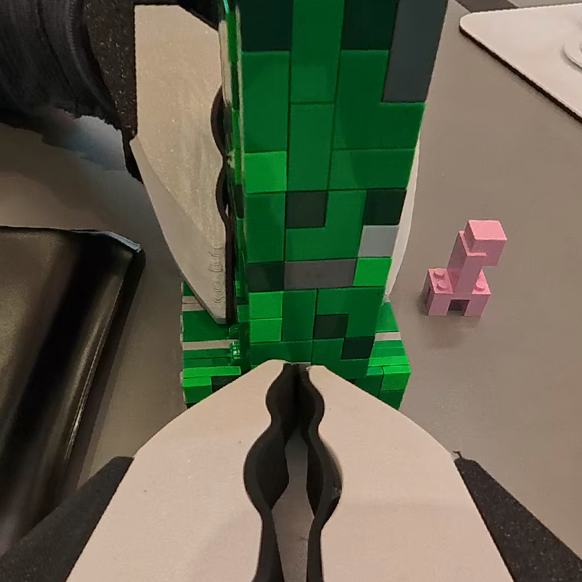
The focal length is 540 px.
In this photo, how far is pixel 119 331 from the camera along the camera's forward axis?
22.2 centimetres

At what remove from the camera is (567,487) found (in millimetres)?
176

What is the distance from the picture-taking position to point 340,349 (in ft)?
0.478

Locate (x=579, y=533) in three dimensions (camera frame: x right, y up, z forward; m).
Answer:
(0.094, -0.080, 0.163)

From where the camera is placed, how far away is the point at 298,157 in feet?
0.365

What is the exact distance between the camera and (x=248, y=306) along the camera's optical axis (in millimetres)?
133

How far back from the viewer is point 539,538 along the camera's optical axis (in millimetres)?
73

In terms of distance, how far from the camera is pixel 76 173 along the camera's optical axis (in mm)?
313

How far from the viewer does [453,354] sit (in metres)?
0.223

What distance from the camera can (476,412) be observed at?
7.88 inches
